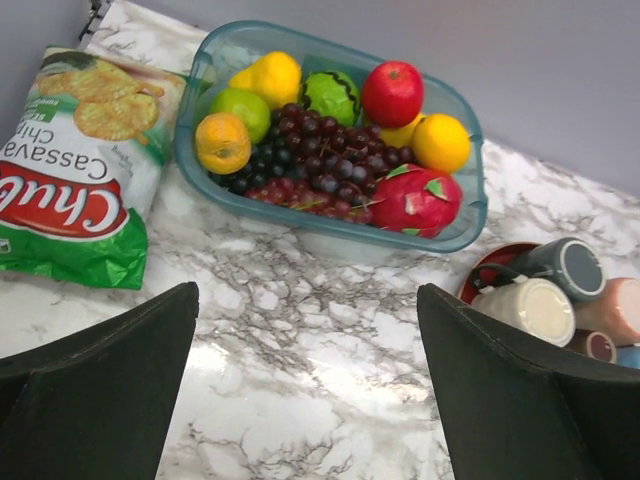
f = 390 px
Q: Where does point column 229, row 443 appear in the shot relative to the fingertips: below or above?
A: In the shot, point column 229, row 443 is below the fingertips.
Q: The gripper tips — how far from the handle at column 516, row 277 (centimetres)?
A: The handle at column 516, row 277 is 39.2 centimetres away.
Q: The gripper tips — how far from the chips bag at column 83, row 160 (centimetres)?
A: The chips bag at column 83, row 160 is 28.8 centimetres away.
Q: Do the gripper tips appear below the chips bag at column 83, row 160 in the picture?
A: Yes.
